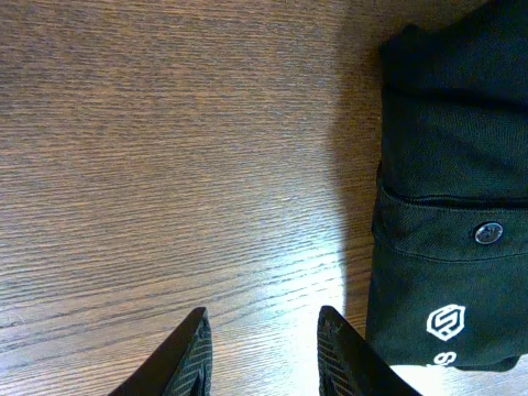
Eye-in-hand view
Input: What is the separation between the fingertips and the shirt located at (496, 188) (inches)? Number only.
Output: 5.1
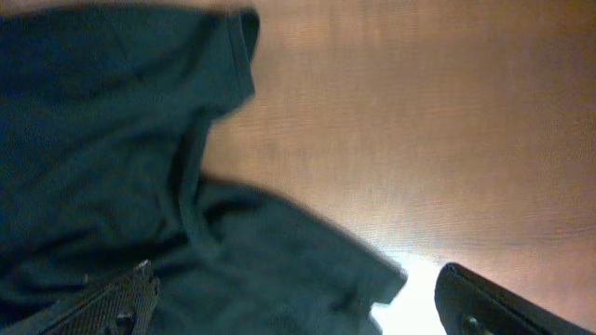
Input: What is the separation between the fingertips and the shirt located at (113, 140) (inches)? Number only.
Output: 12.0
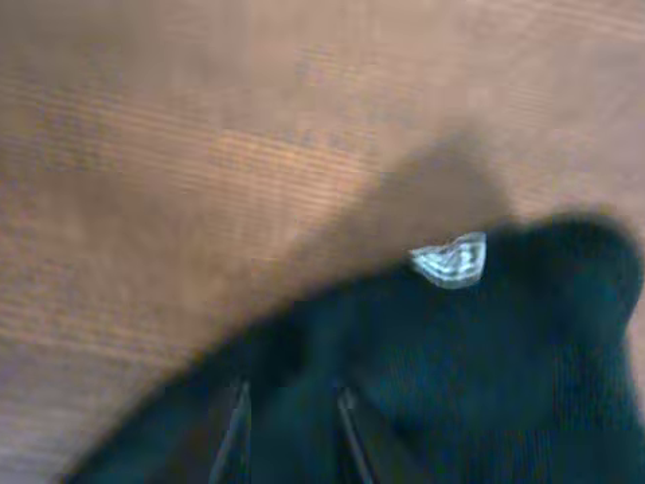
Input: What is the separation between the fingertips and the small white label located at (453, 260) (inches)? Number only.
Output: 2.4
